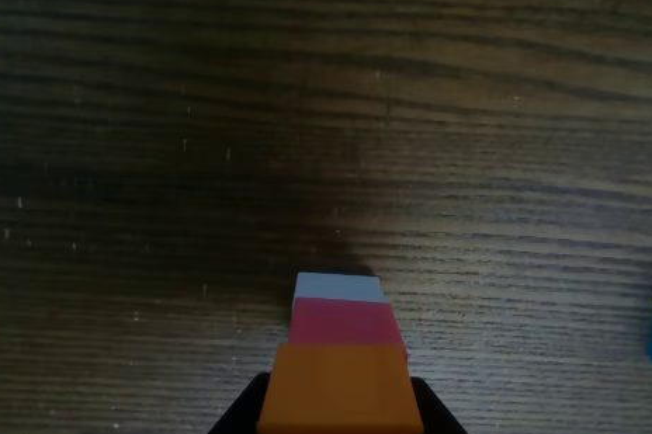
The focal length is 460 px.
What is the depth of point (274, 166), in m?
0.138
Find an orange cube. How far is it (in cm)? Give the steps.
Pixel: (339, 426)
Edges: (260, 416), (419, 416)
Apparent span = 419 - 260 = 159 px
Physical span: about 2.4 cm
Depth = focal length * physical span / apparent span = 460 * 2.4 / 159 = 6.9 cm
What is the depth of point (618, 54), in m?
0.133
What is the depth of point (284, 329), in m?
0.151
